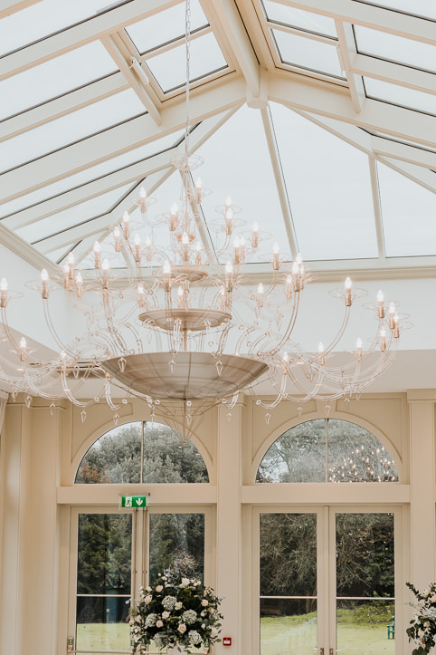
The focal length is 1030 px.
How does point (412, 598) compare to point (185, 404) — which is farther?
point (412, 598)

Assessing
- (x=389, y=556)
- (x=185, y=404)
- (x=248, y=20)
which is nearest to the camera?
(x=185, y=404)

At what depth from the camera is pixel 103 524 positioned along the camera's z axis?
44.4ft

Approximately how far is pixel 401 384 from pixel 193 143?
430 centimetres

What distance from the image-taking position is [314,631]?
41.6 feet

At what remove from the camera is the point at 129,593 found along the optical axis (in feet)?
43.4

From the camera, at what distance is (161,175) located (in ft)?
34.2

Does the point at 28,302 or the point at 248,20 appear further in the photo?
the point at 28,302

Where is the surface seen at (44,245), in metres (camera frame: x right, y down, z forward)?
(-1.76, -0.82, 10.63)

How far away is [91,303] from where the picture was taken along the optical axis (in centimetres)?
1095

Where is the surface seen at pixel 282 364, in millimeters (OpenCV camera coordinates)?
(393, 227, 6262)

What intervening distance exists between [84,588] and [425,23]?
354 inches

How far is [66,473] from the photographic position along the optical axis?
13.7 meters

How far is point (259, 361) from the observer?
541 cm

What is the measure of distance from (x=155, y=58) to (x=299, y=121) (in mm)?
1637

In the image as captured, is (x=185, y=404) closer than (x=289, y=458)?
Yes

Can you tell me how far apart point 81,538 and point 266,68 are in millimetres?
7058

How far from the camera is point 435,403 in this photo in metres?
12.8

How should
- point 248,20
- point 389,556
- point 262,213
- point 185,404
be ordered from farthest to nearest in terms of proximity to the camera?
point 389,556 → point 262,213 → point 248,20 → point 185,404

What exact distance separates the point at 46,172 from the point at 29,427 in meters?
5.23

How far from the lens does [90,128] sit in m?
9.11

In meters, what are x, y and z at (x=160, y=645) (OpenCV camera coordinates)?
(-0.63, 3.46, 10.97)

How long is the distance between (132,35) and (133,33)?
0.02 meters
